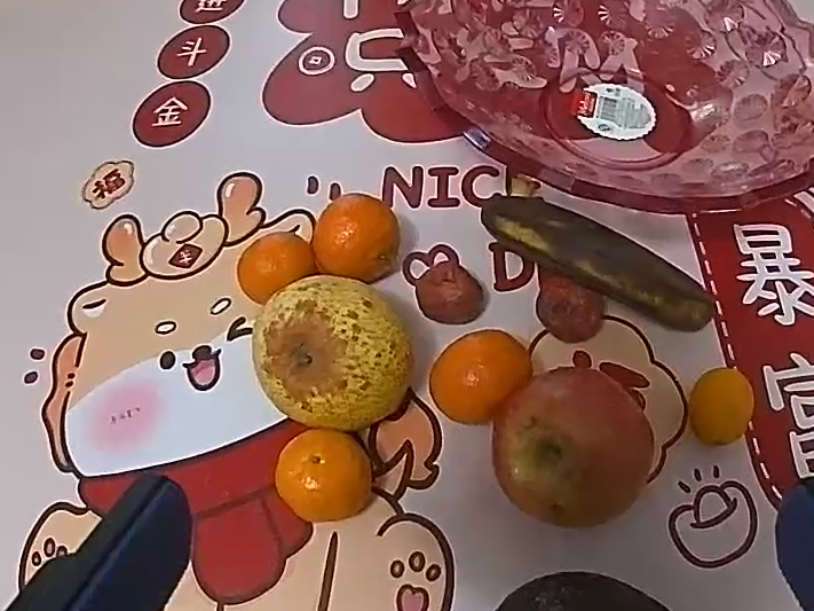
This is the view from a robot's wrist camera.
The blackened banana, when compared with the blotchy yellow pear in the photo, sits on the right.
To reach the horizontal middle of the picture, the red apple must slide left.
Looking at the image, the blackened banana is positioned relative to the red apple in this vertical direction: up.
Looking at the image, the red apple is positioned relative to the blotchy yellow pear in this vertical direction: down.
